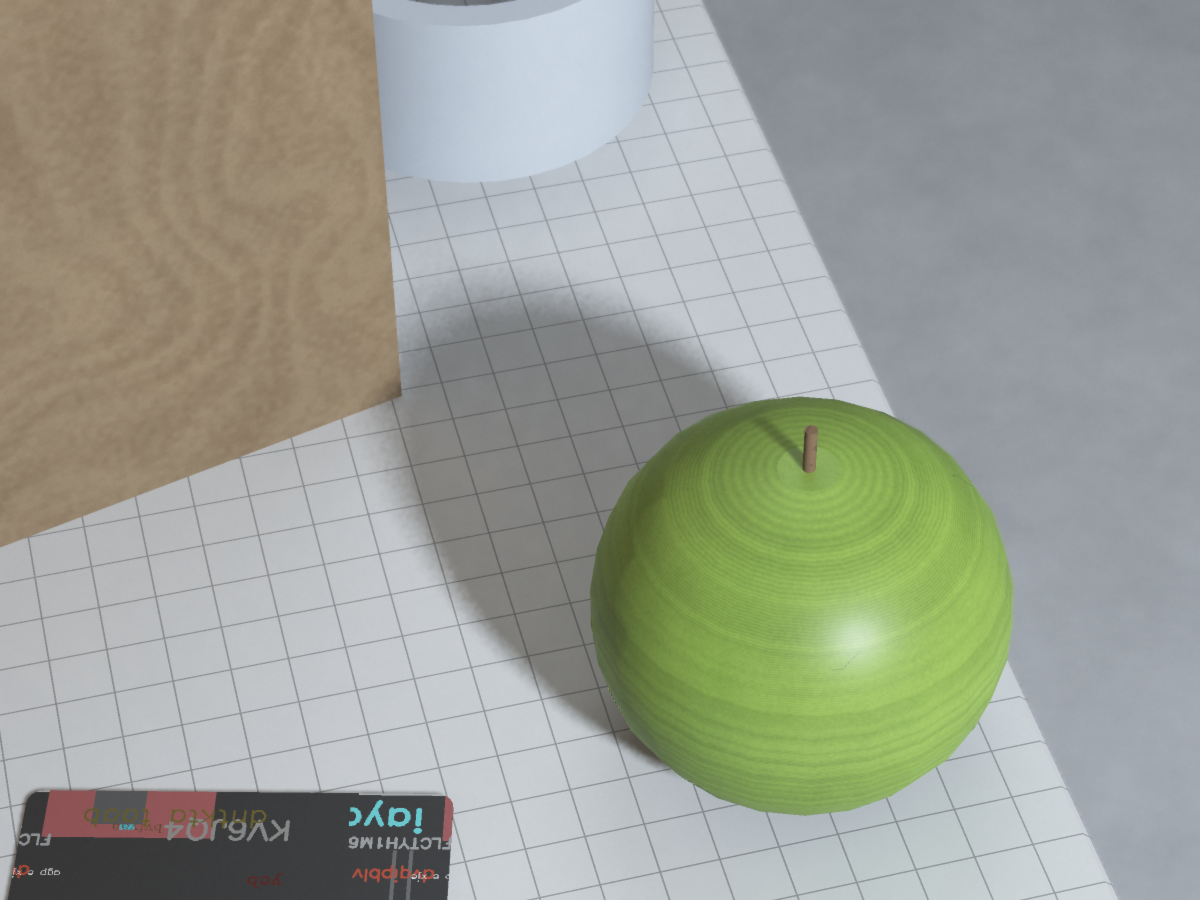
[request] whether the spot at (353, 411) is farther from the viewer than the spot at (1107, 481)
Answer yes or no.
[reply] no
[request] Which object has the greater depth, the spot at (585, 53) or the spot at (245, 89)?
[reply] the spot at (585, 53)
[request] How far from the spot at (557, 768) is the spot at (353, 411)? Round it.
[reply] 11 cm
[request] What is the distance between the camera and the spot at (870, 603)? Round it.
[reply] 55 cm
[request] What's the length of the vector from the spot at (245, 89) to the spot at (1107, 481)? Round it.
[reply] 110 cm
